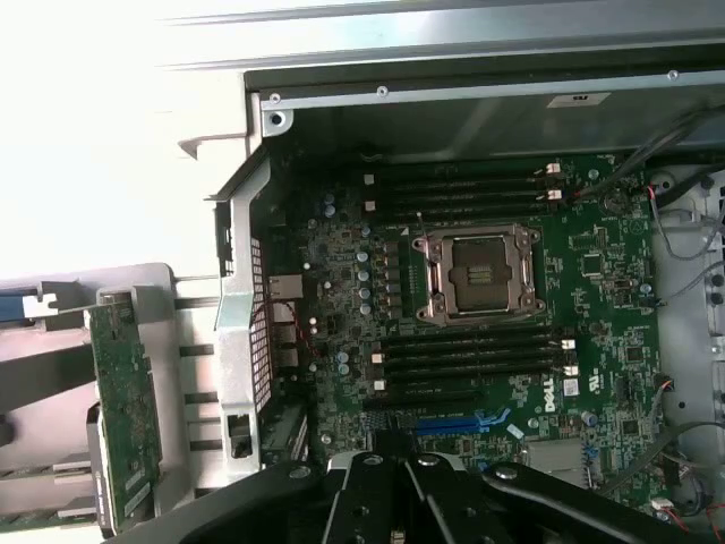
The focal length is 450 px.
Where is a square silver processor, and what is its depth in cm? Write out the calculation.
Position in the image: (479, 278)
Opposite edges: (428, 279), (533, 270)
Size in the image = √((533 - 428)² + (279 - 270)²) = 105 px
Real size ≈ 8.4 cm
Depth = focal length × real size / size in the image = 450 × 8.4 / 105 = 36.0 cm
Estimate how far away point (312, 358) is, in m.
0.35
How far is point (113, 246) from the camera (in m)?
0.37
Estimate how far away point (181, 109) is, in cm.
20.7
